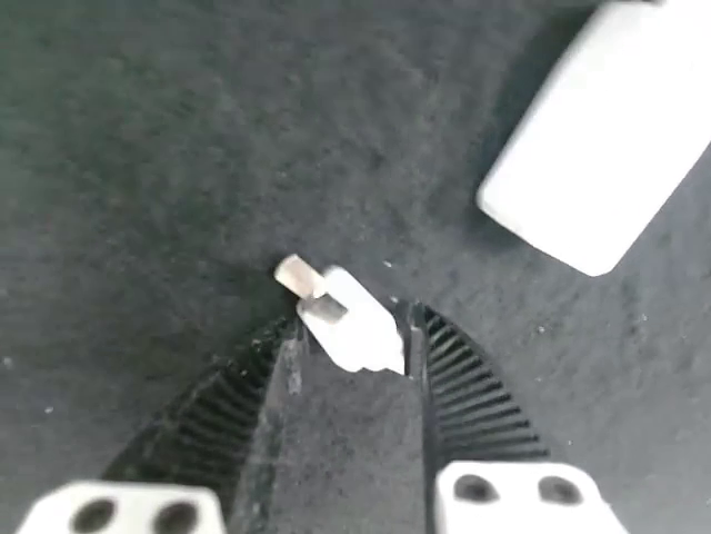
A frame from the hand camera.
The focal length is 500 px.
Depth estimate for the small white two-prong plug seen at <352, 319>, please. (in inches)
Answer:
4.5 inches.
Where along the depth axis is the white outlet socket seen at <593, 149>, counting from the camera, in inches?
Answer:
4.1 inches.
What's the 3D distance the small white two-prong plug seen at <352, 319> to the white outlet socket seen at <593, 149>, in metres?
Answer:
0.062 metres.
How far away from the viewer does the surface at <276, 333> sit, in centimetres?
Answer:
11.3 centimetres.
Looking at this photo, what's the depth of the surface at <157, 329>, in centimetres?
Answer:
10.5 centimetres.
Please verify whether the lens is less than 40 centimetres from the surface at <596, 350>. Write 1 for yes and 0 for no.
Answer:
1
